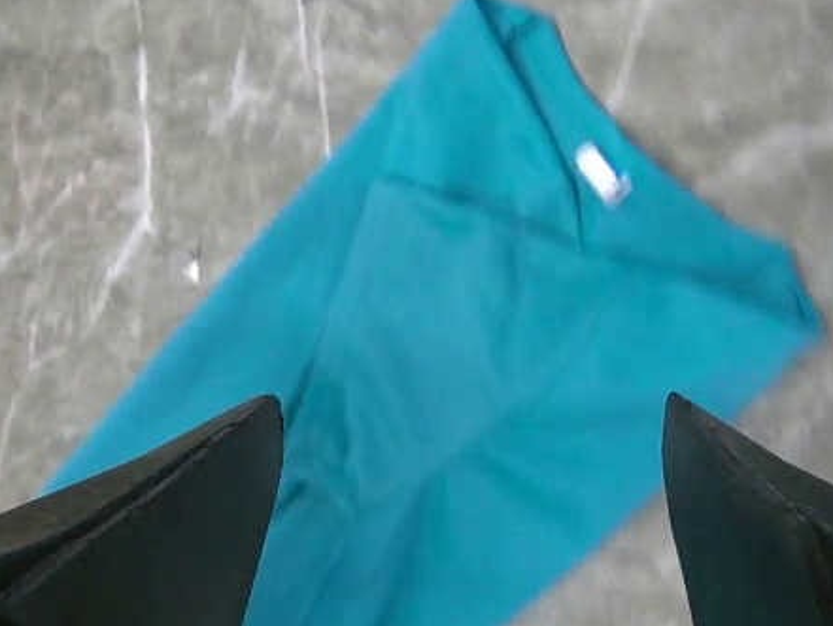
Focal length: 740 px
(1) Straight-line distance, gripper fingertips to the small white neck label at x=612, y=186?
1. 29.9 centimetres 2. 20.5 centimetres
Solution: 2. 20.5 centimetres
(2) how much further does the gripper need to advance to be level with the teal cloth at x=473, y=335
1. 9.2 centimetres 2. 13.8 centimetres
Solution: 2. 13.8 centimetres
